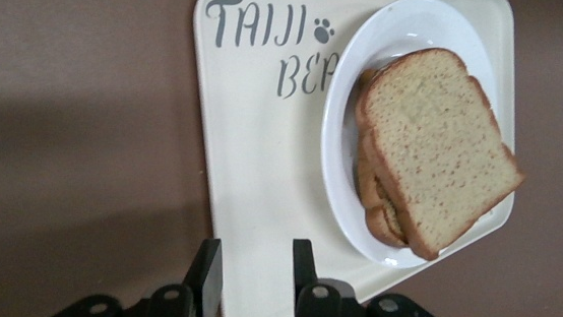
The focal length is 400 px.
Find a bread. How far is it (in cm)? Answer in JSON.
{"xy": [439, 159], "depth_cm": 29.8}
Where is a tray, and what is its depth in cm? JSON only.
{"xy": [272, 32], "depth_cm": 28.0}
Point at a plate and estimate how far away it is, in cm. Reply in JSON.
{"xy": [415, 22], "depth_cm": 32.3}
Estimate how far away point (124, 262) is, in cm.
23.2
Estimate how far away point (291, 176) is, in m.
0.296
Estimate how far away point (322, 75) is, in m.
0.308
